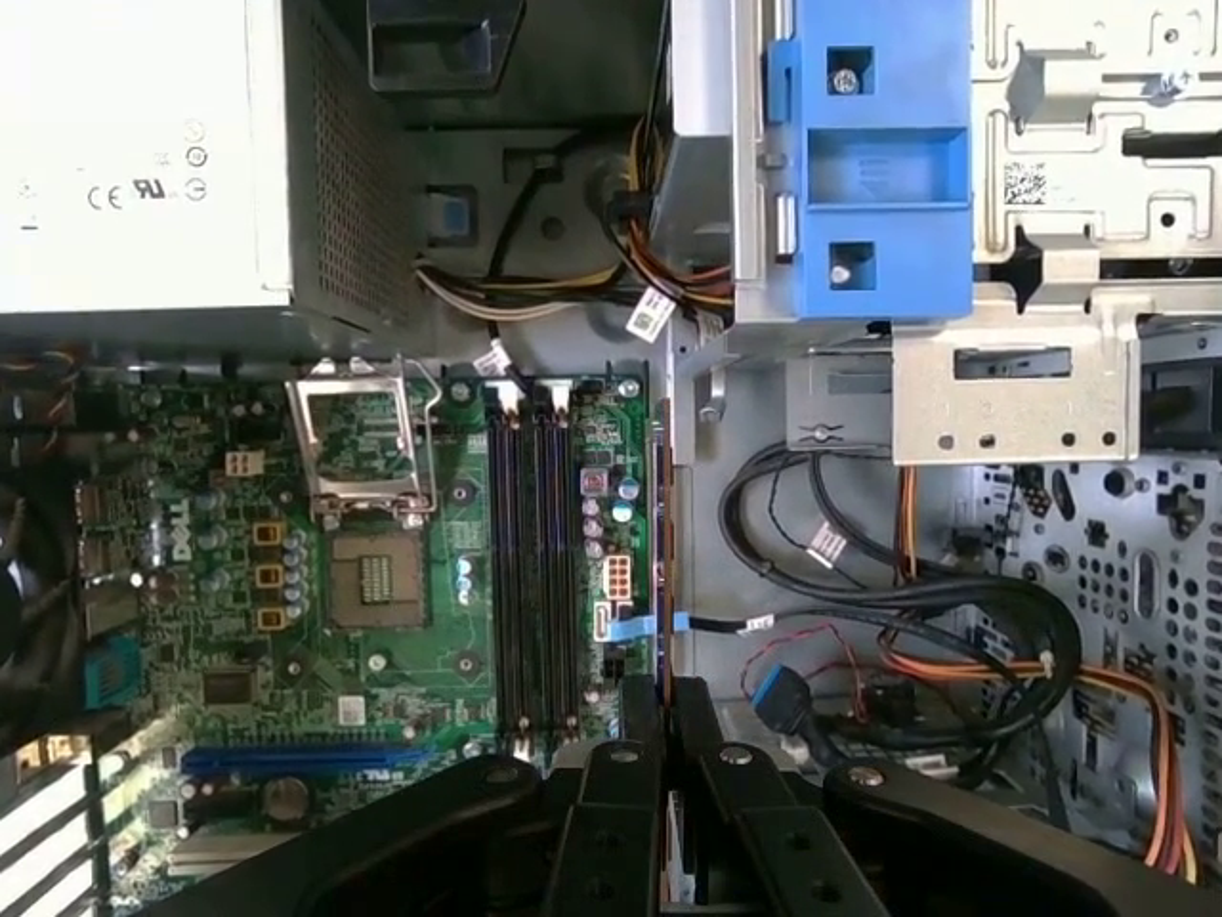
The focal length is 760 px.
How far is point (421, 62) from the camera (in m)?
0.18
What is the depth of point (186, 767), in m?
0.32
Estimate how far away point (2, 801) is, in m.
0.28
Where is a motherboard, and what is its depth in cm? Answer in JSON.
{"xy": [333, 654], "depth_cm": 32.9}
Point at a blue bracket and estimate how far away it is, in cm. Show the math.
Location: (871, 75)
Endpoints: (791, 161), (971, 159)
Size in pixels = sqrt((971 - 791)**2 + (161 - 159)**2) = 180 px
Actual size ~ 4.1 cm
Depth = focal length * actual size / size in pixels = 760 * 4.1 / 180 = 17.3 cm
